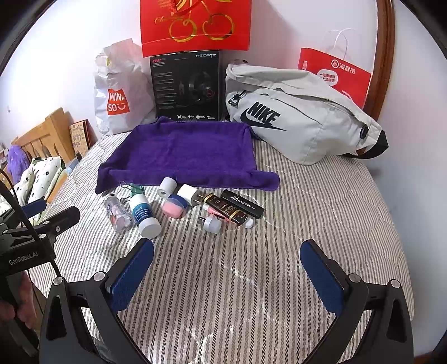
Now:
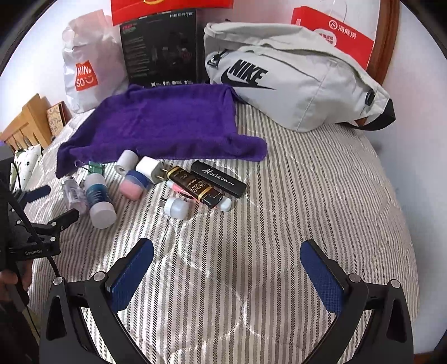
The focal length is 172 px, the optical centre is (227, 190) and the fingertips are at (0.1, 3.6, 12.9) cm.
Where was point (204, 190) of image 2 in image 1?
[234, 212]
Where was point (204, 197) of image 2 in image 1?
[234, 217]
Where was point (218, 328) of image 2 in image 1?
[243, 313]
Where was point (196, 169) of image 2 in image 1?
[225, 196]
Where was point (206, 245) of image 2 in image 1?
[235, 252]
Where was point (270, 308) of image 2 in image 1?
[282, 299]
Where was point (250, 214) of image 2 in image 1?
[267, 231]
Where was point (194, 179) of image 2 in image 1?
[225, 204]
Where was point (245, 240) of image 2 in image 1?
[263, 249]
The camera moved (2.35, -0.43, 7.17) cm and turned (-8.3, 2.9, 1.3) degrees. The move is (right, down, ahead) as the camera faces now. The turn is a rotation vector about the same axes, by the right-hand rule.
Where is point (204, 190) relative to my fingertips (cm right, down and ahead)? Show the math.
Same point in image 1: (234, 212)
Lens distortion: small
With the camera's turn undone = (234, 212) rotated by (8.3, -2.9, -1.3) degrees = (225, 187)
Disparity in x = 225 - 204 = 21 px
Pixels from centre = 225 - 227 = -2 px
Depth = (focal length × move right - pixels from centre × move ahead) / disparity = (172 × 2.35 - (-2) × 7.17) / 21 = (404.2 - (-14.34)) / 21 = 418.54 / 21 = 19.9 cm
Right of the camera = (x - centre x) × depth / focal length = (204 - 227) × 19.9 / 172 = -2.7 cm
Down from the camera = (y - centre y) × depth / focal length = (190 - 190) × 19.9 / 172 = 0.0 cm
Offset = (right, down, depth) - fingertips = (-2.7, 0.0, 19.9) - (0.1, 3.6, 12.9) = (-2.8, -3.6, 7.0) cm
Between the fingers? no
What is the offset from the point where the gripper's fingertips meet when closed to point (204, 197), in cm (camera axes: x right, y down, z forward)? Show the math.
Same point in image 1: (234, 217)
Lens distortion: small
With the camera's turn undone = (234, 217) rotated by (8.3, -2.9, -1.3) degrees = (226, 192)
Disparity in x = 226 - 204 = 22 px
Pixels from centre = 226 - 227 = -1 px
Depth = (focal length × move right - pixels from centre × move ahead) / disparity = (172 × 2.35 - (-1) × 7.17) / 22 = (404.2 - (-7.17)) / 22 = 411.37 / 22 = 18.7 cm
Right of the camera = (x - centre x) × depth / focal length = (204 - 227) × 18.7 / 172 = -2.5 cm
Down from the camera = (y - centre y) × depth / focal length = (197 - 190) × 18.7 / 172 = 0.8 cm
Offset = (right, down, depth) - fingertips = (-2.5, 0.8, 18.7) - (0.1, 3.6, 12.9) = (-2.6, -2.8, 5.8) cm
Between the fingers? no
